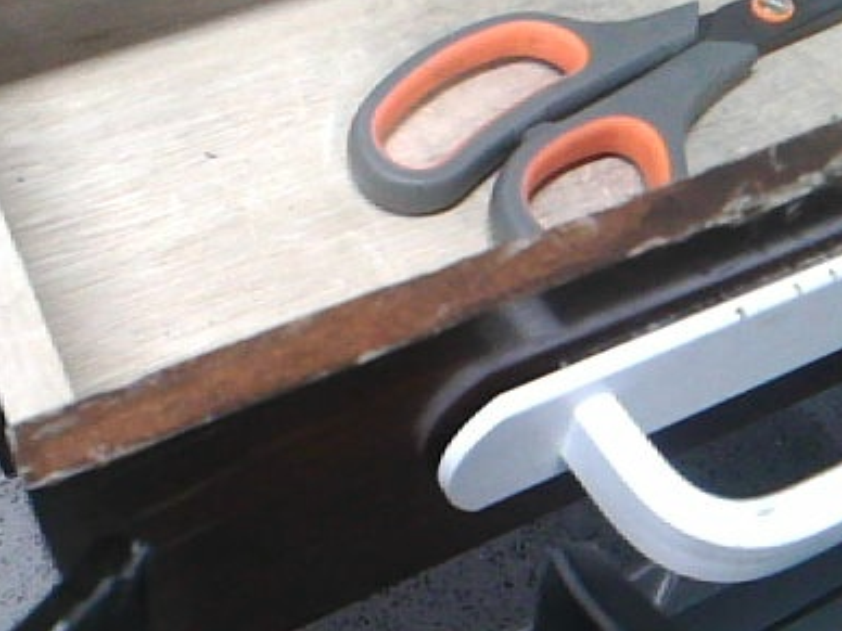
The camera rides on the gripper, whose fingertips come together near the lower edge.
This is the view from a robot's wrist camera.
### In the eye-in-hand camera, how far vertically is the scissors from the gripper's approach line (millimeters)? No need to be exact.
33 mm up.

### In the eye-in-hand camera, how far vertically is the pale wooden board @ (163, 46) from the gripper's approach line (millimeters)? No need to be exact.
38 mm up.

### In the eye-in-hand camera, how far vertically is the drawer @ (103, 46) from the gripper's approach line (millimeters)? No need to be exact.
38 mm up.

